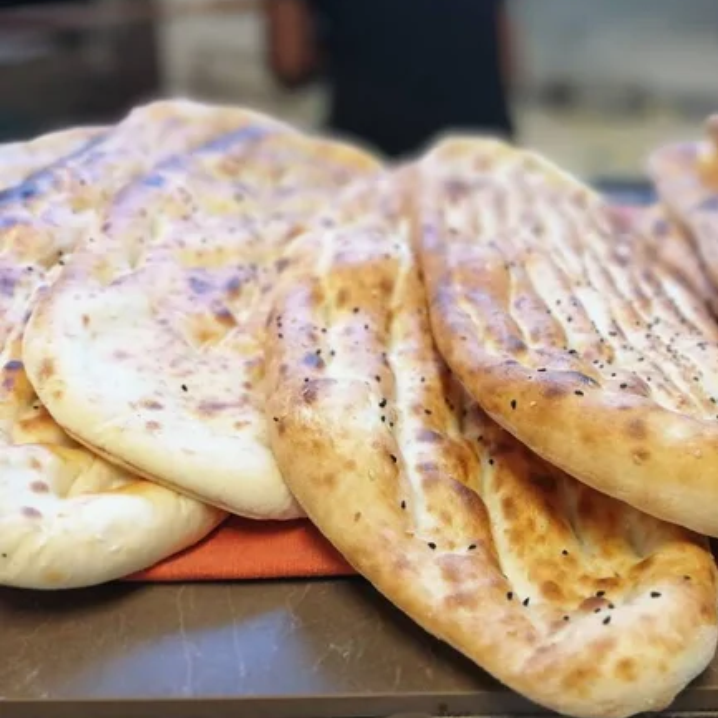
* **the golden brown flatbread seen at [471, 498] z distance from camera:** 77.4 centimetres.
